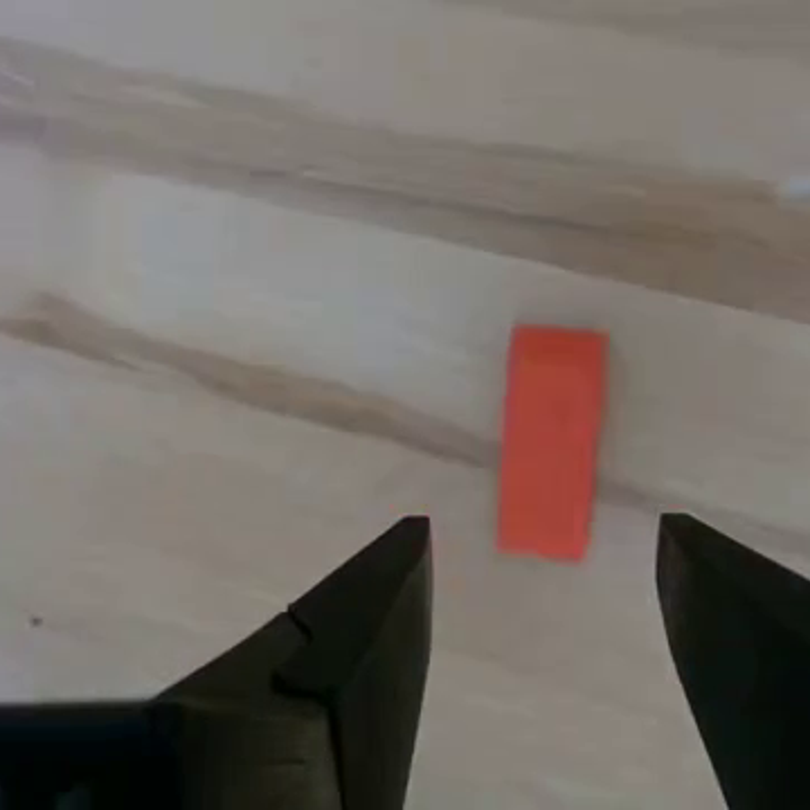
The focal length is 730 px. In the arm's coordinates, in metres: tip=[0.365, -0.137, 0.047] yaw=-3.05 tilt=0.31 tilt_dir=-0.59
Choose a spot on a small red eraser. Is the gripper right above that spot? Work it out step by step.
Small red eraser: pixel (550, 442)
Spot straight below the gripper: (575, 468)
Gap right in the picture ≈ -0.006 m
Gap up in the picture ≈ 0.006 m
Picture right, in the arm's axes = (cos(yaw), sin(yaw)) = (cos(-3.05), sin(-3.05)) = (-0.996, -0.091)
Picture up, in the arm's axes = (-sin(yaw), cos(yaw)) = (0.091, -0.996)
Move = gap right × picture right + gap up × picture up = -0.006 × (-0.996, -0.091) + 0.006 × (0.091, -0.996) = (0.007, -0.005) m
Goal = tip + move = (0.365, -0.137) + (0.007, -0.005) = (0.372, -0.142) m
Length of the move = √(0.007² + (-0.005)²) = 0.009 m
Lined up (within 0.02 m)? 0.009 < 0.02, so yes
